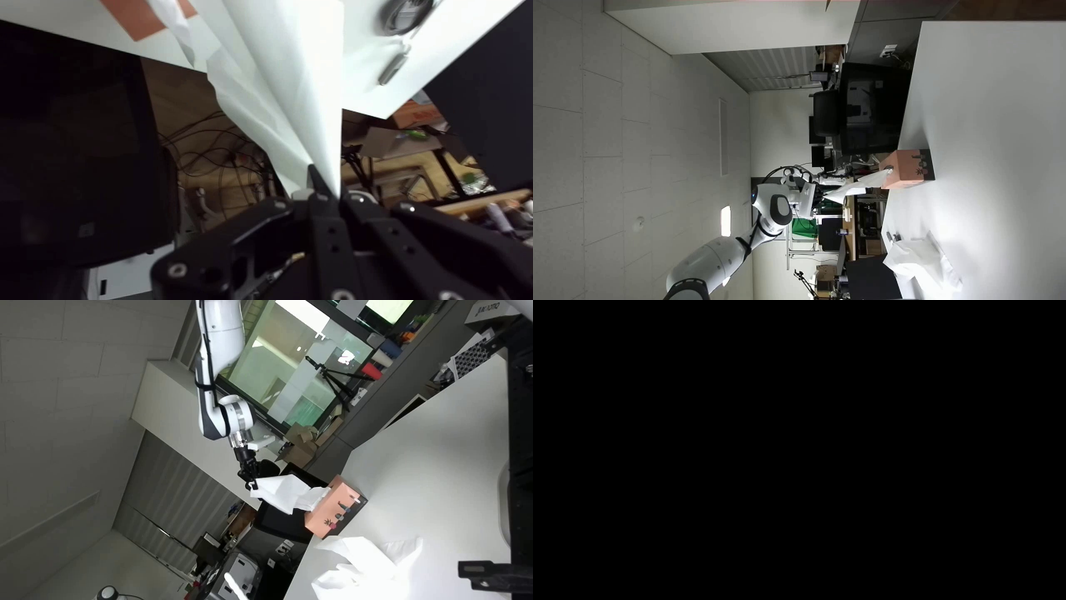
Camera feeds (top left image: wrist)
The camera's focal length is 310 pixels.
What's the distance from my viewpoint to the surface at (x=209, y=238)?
0.10 m

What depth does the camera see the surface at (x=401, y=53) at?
0.63 m

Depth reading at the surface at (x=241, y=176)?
2.06 m

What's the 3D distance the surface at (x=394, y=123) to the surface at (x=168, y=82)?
1.65 m

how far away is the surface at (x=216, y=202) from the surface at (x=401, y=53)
1.80 m

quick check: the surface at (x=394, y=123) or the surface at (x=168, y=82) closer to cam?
the surface at (x=168, y=82)

